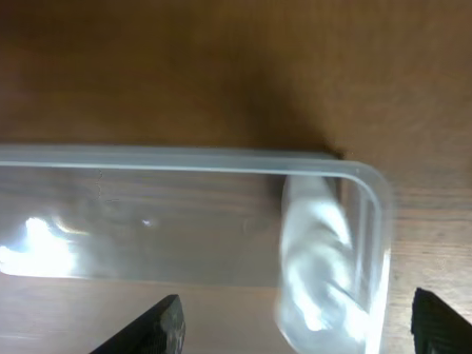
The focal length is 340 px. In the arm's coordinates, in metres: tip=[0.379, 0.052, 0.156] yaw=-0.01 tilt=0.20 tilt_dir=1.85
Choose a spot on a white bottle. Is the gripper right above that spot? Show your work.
White bottle: at (313, 262)
Going straight down, the gripper lands at: (292, 239)
Error right in the picture ≈ 0.009 m
Error up in the picture ≈ -0.007 m
Picture right, in the arm's axes = (cos(yaw), sin(yaw)) = (cos(-0.01), sin(-0.01)) = (1.000, -0.010)
Picture up, in the arm's axes = (-sin(yaw), cos(yaw)) = (0.010, 1.000)
Move = error right · picture right + error up · picture up = 0.009 · (1.000, -0.010) + (-0.007) · (0.010, 1.000) = (0.009, -0.007) m
Goal = tip + move = (0.379, 0.052) + (0.009, -0.007) = (0.388, 0.045) m
Distance to move = √(0.009² + (-0.007)²) = 0.011 m
Lined up (within 0.02 m)? 0.011 < 0.02, so yes
